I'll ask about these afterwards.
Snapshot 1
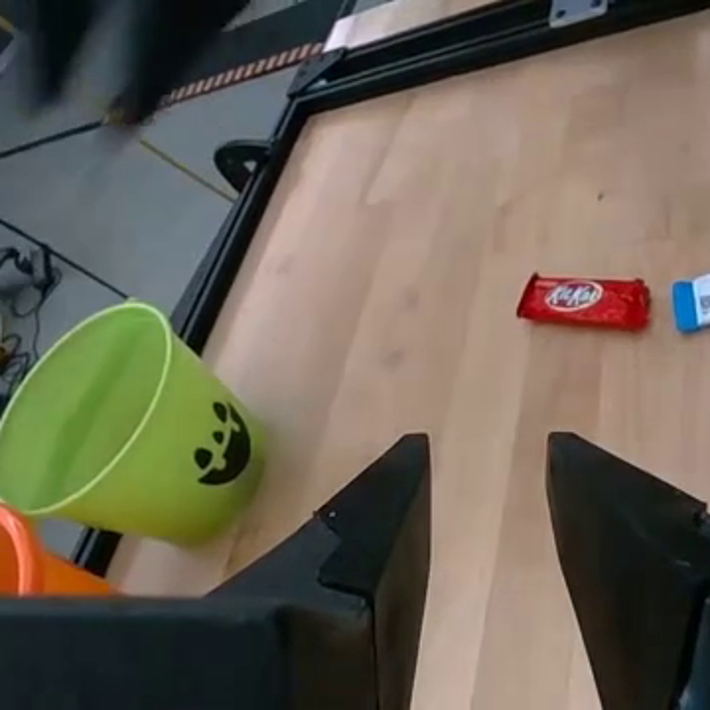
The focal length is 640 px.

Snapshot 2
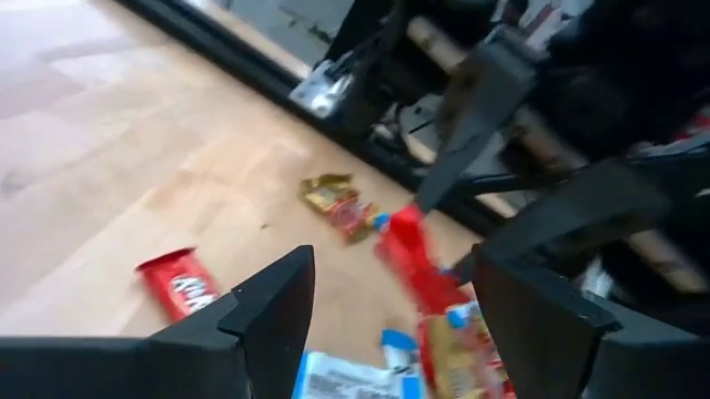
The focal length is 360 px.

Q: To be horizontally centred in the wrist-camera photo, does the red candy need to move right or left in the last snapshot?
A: Right
